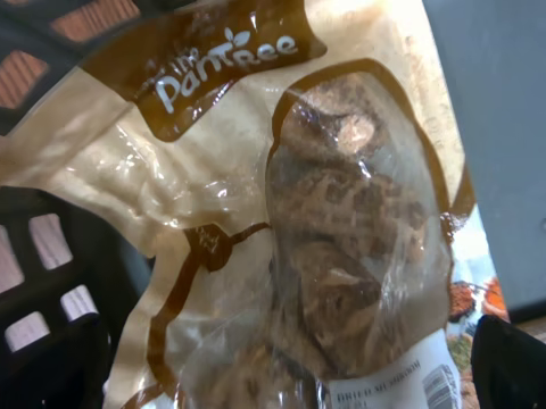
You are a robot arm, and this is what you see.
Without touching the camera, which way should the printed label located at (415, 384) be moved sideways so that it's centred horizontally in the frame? left
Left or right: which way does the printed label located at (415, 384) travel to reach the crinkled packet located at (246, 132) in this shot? left
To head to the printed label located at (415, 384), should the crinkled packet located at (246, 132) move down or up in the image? down
